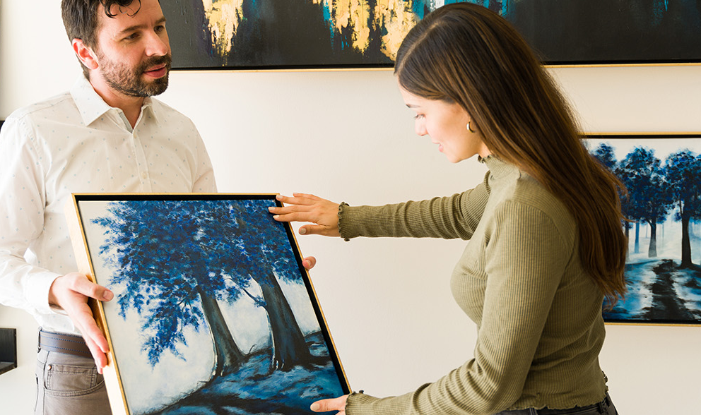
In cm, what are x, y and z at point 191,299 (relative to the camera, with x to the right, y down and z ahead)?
(-30, 18, 130)

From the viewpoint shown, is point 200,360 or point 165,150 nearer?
point 200,360

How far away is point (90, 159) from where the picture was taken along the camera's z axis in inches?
58.8

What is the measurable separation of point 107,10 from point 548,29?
1116 millimetres

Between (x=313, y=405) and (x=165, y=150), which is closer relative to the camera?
(x=313, y=405)

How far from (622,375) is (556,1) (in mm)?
1088

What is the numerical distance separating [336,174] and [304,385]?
2.66 feet

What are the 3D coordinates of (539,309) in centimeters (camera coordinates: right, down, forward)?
(30, 16, 102)

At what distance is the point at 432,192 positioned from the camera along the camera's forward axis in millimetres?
1917

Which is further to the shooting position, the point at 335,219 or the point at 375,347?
the point at 375,347

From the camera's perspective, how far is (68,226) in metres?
1.34

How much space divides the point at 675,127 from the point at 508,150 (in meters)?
0.94

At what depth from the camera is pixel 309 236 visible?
202 cm

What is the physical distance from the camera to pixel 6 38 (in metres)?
2.12

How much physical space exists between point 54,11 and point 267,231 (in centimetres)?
115

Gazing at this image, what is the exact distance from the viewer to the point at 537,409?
1.14 metres

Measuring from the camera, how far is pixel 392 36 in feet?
6.06

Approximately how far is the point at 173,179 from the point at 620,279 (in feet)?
3.40

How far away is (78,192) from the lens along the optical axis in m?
1.49

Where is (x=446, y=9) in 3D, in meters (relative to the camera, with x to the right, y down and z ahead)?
(0.17, -0.36, 1.16)

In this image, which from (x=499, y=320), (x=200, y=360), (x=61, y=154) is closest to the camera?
(x=499, y=320)

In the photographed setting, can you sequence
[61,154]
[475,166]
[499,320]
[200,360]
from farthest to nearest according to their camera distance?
1. [475,166]
2. [61,154]
3. [200,360]
4. [499,320]

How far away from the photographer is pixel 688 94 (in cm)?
175
